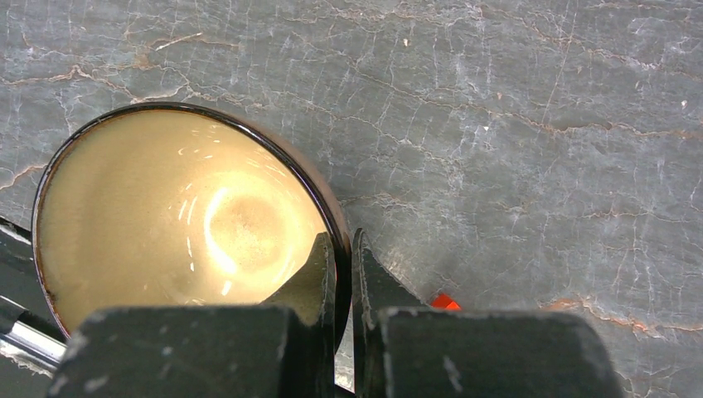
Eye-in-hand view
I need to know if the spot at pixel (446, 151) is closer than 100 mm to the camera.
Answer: no
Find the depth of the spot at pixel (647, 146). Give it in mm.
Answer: Depth: 236 mm.
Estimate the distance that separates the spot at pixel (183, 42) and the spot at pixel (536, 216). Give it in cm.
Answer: Roughly 26.6 cm.
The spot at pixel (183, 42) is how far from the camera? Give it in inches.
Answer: Its depth is about 9.6 in.
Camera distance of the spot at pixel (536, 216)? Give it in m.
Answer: About 0.234 m.
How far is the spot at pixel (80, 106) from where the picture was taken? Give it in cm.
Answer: Somewhere near 24.3 cm.
